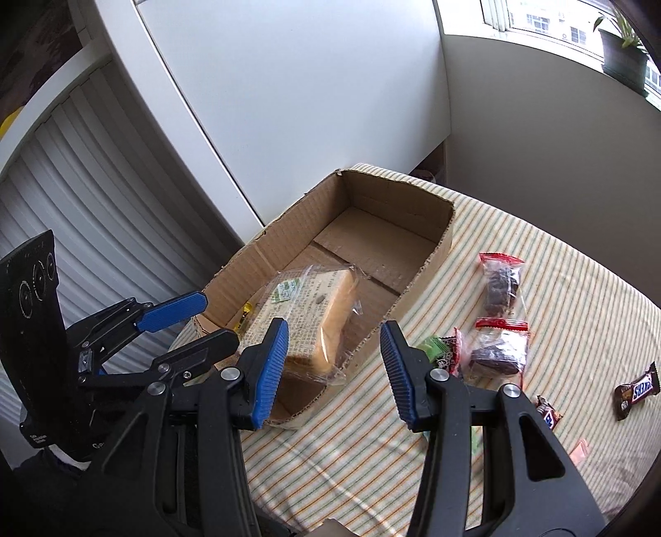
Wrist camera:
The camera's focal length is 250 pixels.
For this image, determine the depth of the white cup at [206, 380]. No white cup in this image.
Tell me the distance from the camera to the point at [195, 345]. 115 mm.
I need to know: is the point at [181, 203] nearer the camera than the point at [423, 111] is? Yes.
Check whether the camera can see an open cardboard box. Yes.
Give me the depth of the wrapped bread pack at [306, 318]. 177 mm.
